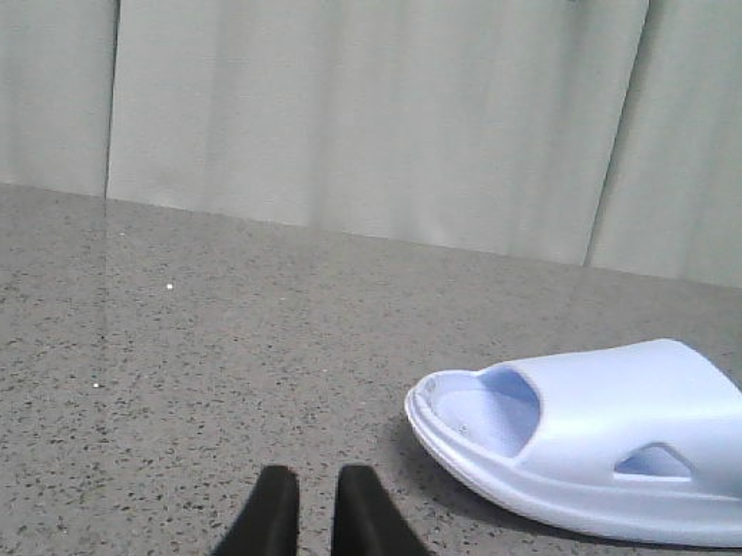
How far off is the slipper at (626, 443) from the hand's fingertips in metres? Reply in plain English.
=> Around 0.189 metres to the slipper at (626, 443).
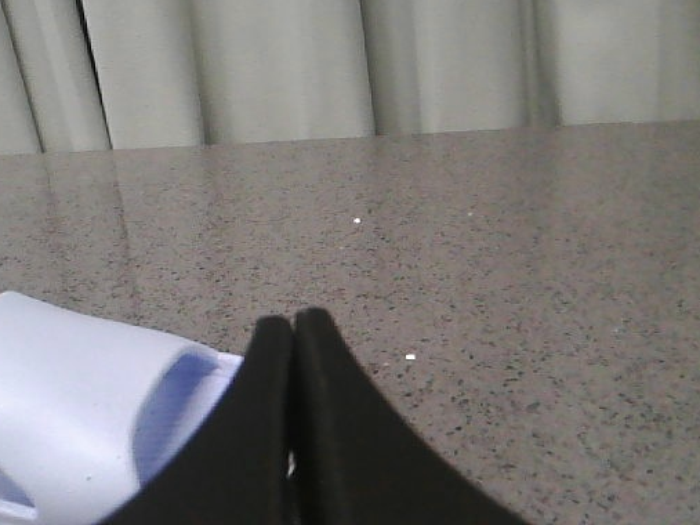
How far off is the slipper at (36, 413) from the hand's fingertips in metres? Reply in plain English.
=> Around 0.127 metres to the slipper at (36, 413).
